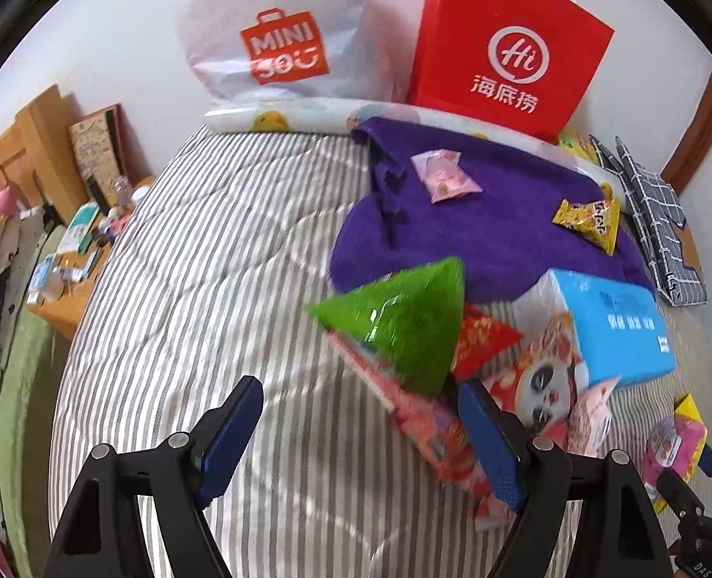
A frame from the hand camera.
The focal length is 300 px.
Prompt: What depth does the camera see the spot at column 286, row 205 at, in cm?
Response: 25.4 cm.

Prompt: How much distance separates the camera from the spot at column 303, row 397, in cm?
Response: 16.7 cm.

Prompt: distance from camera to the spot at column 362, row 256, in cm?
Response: 18.8 cm.

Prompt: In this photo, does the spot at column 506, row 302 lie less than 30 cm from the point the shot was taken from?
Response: Yep.

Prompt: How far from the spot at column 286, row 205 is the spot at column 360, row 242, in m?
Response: 0.103 m.

